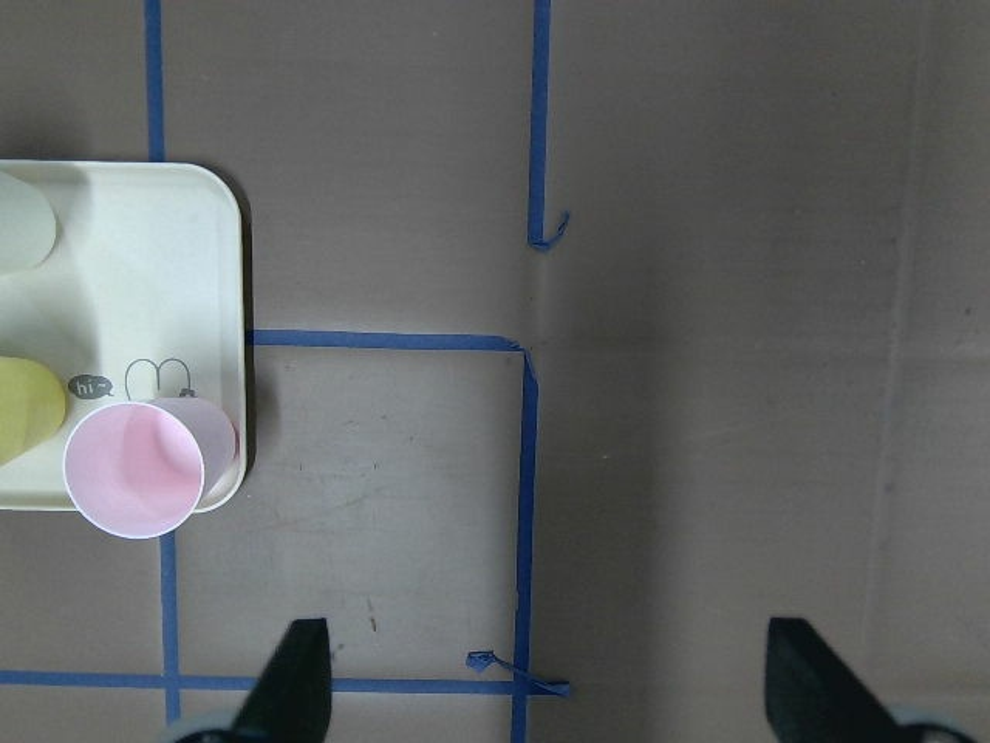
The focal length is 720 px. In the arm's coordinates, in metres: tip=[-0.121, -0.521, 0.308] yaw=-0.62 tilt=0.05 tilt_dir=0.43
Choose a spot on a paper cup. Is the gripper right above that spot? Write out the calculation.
Paper cup: at (143, 460)
Going straight down, the gripper lands at: (511, 426)
Error right in the picture ≈ -0.232 m
Error up in the picture ≈ -0.013 m
Picture right, in the arm's axes = (cos(yaw), sin(yaw)) = (cos(-0.62), sin(-0.62)) = (0.814, -0.581)
Picture up, in the arm's axes = (-sin(yaw), cos(yaw)) = (0.581, 0.814)
Move = error right × picture right + error up × picture up = -0.232 × (0.814, -0.581) + (-0.013) × (0.581, 0.814) = (-0.196, 0.124) m
Goal = tip + move = (-0.121, -0.521) + (-0.196, 0.124) = (-0.317, -0.397) m
Distance to move = √((-0.196)² + 0.124²) = 0.232 m
Lined up (within 0.02 m)? 0.232 ≥ 0.02, so no
